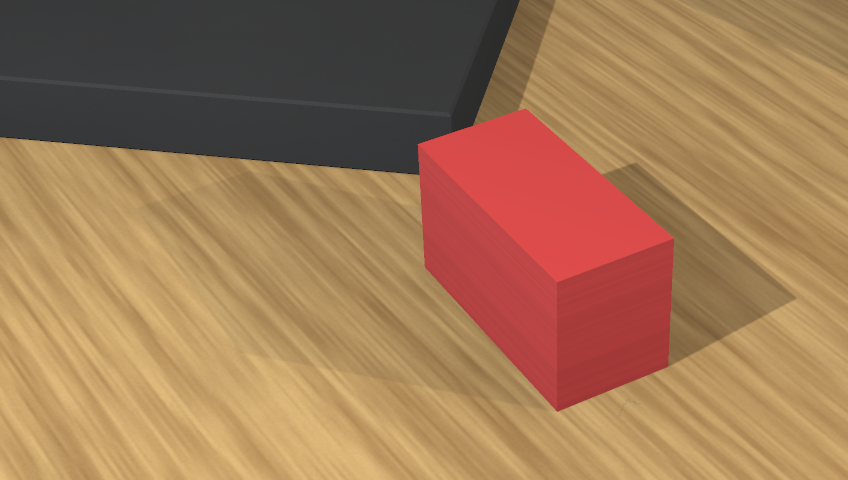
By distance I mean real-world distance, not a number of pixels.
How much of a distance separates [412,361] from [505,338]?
2.3cm

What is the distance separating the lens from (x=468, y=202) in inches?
15.99

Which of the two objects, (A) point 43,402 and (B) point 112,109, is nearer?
(A) point 43,402

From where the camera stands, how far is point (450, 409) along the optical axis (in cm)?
40.1

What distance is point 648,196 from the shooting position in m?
0.465

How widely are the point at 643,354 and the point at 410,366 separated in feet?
0.178

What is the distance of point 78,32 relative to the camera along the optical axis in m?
0.507

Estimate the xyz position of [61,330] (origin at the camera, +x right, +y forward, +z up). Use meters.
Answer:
(-0.088, 0.431, -0.022)

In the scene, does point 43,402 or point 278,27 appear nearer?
point 43,402

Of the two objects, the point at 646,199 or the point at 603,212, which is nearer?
the point at 603,212

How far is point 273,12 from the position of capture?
0.512 m

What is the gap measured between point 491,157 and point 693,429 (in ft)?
0.260

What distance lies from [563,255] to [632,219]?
20 millimetres

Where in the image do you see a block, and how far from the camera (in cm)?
(546, 257), 38.4 cm

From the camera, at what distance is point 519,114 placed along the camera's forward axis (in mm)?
431

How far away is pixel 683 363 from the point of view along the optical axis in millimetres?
410

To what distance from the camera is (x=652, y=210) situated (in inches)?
18.09

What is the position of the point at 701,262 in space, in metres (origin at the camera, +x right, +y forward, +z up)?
(0.069, 0.441, -0.006)
